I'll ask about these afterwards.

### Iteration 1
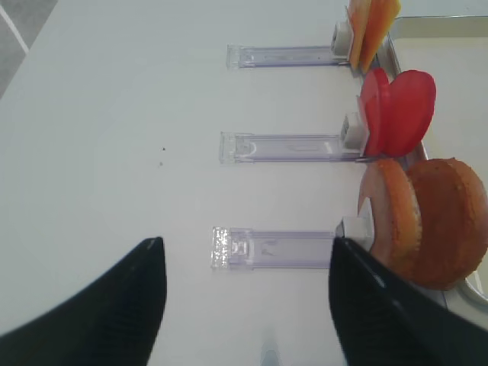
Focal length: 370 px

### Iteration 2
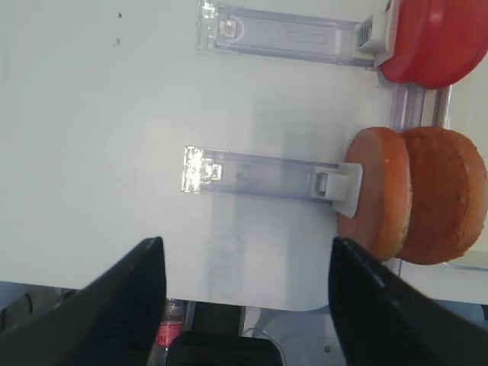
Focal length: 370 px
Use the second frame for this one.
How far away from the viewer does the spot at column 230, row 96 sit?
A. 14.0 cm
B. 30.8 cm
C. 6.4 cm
B
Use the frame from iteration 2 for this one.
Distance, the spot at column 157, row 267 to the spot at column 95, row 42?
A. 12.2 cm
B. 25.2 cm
B

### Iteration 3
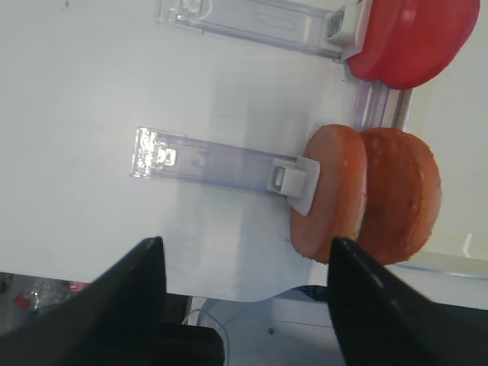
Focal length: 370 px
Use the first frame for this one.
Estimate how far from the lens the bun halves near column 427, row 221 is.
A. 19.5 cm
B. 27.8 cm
B
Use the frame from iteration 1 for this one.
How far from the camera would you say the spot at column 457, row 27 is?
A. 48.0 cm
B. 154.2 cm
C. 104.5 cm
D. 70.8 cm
A
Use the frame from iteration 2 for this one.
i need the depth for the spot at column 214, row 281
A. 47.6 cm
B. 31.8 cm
B
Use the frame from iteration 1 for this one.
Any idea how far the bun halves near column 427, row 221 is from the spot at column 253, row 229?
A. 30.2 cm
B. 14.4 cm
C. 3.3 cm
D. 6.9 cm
B
